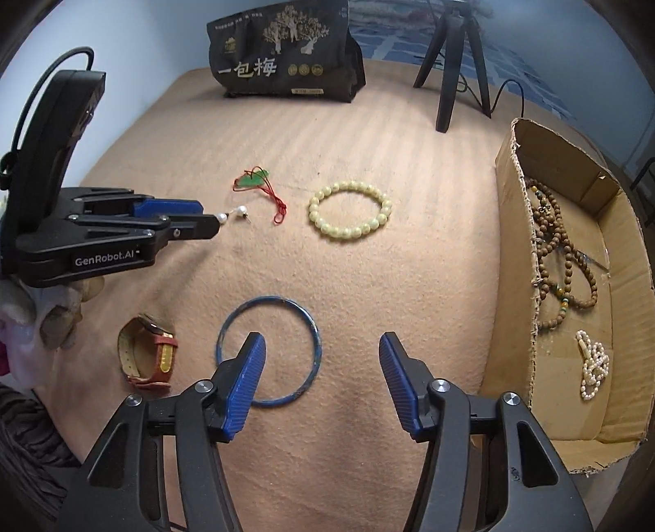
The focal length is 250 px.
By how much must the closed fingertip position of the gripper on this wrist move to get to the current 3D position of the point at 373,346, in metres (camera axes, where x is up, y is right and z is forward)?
(-0.008, 0.030, 0.016)

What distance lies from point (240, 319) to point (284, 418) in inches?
2.79

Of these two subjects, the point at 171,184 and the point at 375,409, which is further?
the point at 171,184

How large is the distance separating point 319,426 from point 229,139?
0.304 metres

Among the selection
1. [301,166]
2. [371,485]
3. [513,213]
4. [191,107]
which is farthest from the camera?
[191,107]

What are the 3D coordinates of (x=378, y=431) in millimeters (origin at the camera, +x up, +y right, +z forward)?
(-93, 33, 123)

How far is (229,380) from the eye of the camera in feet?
0.269

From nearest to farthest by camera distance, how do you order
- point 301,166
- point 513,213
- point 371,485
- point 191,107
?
point 371,485 → point 513,213 → point 301,166 → point 191,107

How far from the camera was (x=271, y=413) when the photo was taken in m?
0.134

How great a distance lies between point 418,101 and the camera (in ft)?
0.875

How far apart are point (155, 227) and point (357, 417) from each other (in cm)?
15.9

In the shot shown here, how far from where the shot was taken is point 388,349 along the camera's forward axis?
102 mm

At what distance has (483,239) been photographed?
0.547ft

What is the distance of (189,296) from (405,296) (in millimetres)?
157

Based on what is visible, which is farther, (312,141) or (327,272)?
(312,141)

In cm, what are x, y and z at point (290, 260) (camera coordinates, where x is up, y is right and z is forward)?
(0.8, -2.3, 17.7)

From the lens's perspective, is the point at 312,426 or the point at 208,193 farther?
the point at 208,193

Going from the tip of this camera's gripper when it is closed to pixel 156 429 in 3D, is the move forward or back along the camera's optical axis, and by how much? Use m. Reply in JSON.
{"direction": "back", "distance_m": 0.070}

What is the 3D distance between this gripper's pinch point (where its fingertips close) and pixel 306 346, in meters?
0.025

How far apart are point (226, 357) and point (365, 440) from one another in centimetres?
10.2

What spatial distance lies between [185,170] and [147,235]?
0.188m

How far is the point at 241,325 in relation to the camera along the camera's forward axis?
0.160 m

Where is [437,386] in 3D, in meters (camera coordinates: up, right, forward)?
(-0.039, 0.039, 0.073)

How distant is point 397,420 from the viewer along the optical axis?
0.124 m

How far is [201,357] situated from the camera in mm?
153

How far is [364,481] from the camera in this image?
0.359ft

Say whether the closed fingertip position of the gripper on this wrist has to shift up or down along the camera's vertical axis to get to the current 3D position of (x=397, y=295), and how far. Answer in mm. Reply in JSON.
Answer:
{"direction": "up", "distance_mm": 21}
